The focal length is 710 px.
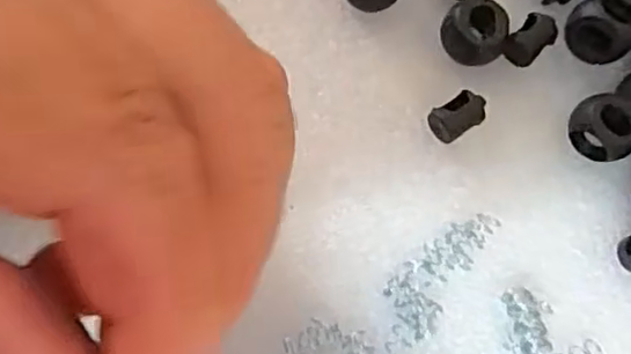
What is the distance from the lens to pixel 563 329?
18.5 cm

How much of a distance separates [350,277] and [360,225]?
0.048ft

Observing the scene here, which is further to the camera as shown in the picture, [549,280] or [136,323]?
[549,280]

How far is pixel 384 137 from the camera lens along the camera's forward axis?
0.198 meters

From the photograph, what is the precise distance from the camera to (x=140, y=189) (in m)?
0.078

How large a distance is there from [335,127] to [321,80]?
0.047ft

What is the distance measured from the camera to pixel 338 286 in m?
0.183

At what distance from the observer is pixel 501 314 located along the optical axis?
0.600 feet

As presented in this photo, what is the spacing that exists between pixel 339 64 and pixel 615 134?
0.075 metres

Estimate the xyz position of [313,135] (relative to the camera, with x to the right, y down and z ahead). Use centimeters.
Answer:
(-0.1, -1.1, 19.6)

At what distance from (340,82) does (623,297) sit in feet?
0.308

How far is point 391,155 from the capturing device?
0.196 m

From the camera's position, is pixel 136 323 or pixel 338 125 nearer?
pixel 136 323

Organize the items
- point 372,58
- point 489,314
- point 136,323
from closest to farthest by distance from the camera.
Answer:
point 136,323
point 489,314
point 372,58

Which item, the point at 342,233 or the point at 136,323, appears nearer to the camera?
the point at 136,323

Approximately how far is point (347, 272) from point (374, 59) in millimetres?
61

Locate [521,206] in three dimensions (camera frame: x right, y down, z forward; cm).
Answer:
(5.5, 0.8, 19.6)

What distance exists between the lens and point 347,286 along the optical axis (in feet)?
0.600

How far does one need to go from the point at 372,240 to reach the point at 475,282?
2.8cm

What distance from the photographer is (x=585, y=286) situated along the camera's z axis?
0.625ft

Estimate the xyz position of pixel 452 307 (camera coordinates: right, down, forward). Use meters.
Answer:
(0.035, 0.033, 0.183)

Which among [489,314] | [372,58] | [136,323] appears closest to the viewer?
[136,323]

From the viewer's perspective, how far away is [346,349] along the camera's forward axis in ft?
0.580
